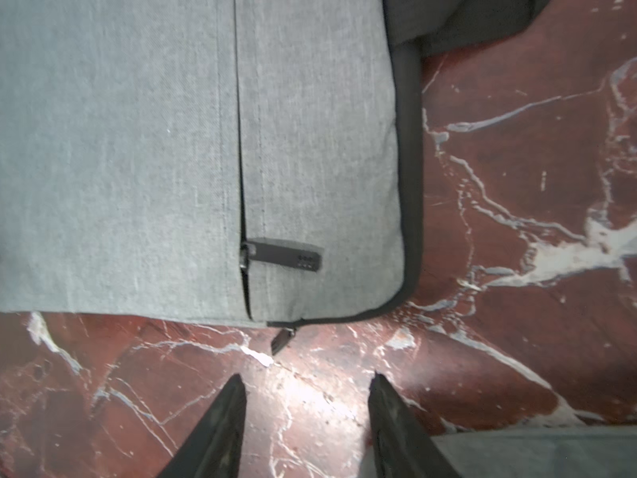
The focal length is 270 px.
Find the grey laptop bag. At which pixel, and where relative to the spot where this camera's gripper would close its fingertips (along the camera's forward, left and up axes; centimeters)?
(116, 145), offset (4.1, 10.3, 9.6)

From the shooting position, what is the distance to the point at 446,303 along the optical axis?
0.445 feet

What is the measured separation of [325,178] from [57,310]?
6.93 inches

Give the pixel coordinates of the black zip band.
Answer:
[409,165]

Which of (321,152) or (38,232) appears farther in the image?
(38,232)

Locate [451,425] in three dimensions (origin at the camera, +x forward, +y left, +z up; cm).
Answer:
(13.6, -6.5, -8.5)

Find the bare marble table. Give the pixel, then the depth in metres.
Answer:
[530, 145], 0.127 metres

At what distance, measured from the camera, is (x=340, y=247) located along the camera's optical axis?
0.112 m

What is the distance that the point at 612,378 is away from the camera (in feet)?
0.396

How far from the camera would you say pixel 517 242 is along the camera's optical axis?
12.8 cm

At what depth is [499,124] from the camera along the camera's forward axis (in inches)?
5.10

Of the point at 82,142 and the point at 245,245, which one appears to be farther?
the point at 82,142

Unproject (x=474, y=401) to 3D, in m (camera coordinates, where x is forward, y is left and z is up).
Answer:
(0.133, -0.074, -0.073)

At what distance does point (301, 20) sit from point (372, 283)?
0.107 meters

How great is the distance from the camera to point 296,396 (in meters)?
0.155

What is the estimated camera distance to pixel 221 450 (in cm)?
7.0

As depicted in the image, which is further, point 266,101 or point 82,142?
point 82,142

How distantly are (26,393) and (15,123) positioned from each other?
0.664 ft

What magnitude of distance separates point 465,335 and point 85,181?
21.4 centimetres
